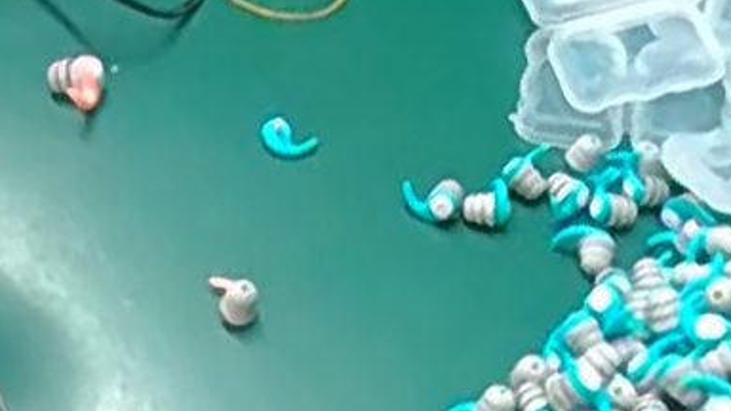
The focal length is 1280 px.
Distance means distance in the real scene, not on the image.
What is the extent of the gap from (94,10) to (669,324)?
0.225 metres

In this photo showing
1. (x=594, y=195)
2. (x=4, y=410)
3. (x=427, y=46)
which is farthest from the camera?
(x=427, y=46)

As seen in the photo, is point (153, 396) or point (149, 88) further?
point (149, 88)

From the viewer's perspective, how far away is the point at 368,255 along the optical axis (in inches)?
16.17

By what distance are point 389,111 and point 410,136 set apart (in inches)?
0.54

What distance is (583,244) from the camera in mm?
411

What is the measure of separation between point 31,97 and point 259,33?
0.087m

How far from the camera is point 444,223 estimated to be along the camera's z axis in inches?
16.39

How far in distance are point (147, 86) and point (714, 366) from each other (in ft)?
0.703

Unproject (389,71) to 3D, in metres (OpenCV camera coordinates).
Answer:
(0.009, -0.048, 0.459)

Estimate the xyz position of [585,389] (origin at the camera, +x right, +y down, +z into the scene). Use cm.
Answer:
(6.0, 5.0, 35.7)

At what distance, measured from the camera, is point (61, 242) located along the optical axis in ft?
1.317

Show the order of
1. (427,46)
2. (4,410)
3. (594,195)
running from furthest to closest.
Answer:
(427,46)
(594,195)
(4,410)

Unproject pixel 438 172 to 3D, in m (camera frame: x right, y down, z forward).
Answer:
(0.024, -0.011, 0.428)

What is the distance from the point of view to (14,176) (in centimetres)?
42.0

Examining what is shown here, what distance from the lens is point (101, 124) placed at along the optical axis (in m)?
0.436

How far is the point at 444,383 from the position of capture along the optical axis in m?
0.383

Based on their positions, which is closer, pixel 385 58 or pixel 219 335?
pixel 219 335

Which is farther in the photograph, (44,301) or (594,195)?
(594,195)

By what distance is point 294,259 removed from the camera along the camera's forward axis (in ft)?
1.338

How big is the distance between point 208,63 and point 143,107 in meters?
0.029

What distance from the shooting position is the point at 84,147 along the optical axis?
0.430 metres

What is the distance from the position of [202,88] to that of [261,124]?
0.030m
